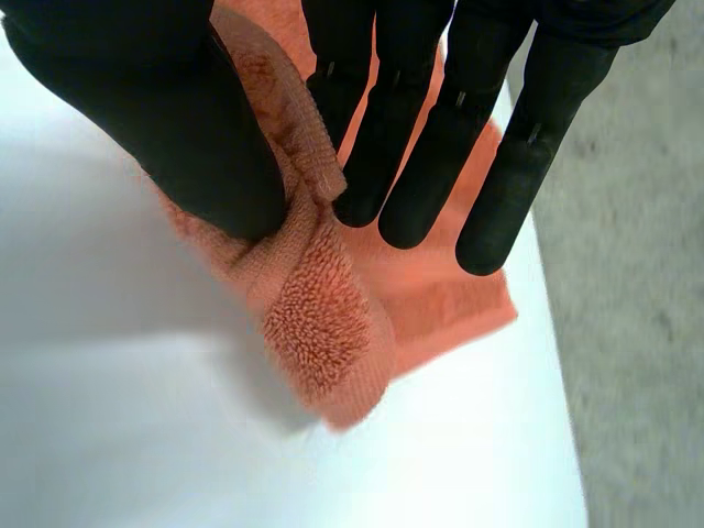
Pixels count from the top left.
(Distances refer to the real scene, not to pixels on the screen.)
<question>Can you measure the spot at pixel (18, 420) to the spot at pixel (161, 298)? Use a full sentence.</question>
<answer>A string stretched from the spot at pixel (18, 420) to the spot at pixel (161, 298) would measure 2.1 in.</answer>
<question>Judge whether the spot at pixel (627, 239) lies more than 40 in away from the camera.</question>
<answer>no</answer>
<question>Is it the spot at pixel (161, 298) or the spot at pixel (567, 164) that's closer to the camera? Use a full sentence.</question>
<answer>Comparing how far the spot at pixel (161, 298) and the spot at pixel (567, 164) are from the camera, the nearer is the spot at pixel (161, 298).</answer>
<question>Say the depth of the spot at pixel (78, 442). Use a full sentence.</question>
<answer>Relative to the camera, the spot at pixel (78, 442) sits at a depth of 5.4 in.</answer>
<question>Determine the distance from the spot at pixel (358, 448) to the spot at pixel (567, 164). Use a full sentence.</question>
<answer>Measured point to point, the spot at pixel (358, 448) and the spot at pixel (567, 164) are 17.2 in apart.</answer>
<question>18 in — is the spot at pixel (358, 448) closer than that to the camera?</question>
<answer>yes</answer>
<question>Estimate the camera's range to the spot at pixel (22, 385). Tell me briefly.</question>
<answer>The spot at pixel (22, 385) sits 4.9 in from the camera.</answer>
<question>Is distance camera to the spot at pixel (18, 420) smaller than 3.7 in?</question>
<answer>no</answer>
